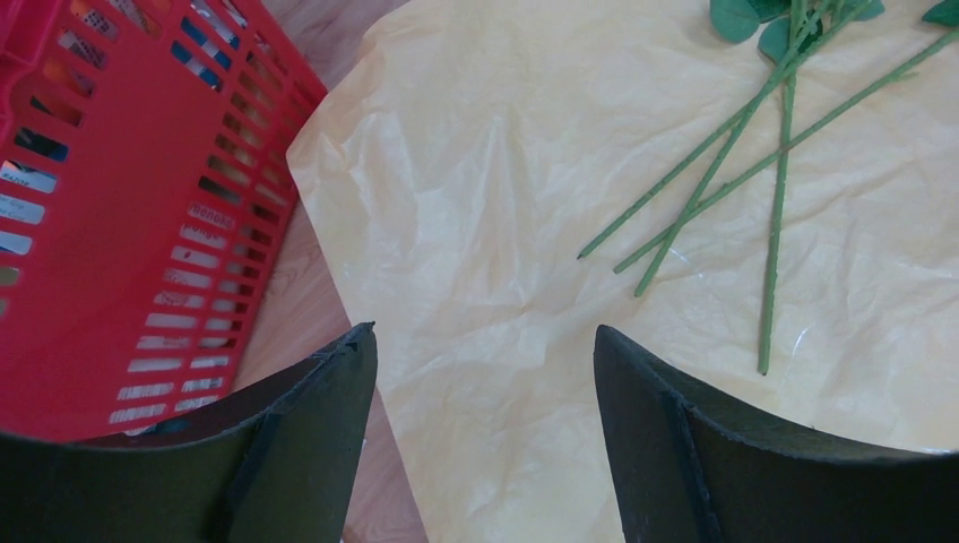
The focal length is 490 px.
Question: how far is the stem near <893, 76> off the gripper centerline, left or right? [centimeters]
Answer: Around 26.1 centimeters right.

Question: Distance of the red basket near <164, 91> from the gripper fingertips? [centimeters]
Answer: The fingertips are 24.5 centimeters from the red basket near <164, 91>.

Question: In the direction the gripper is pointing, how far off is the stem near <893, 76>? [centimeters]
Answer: Looks like 21.5 centimeters.

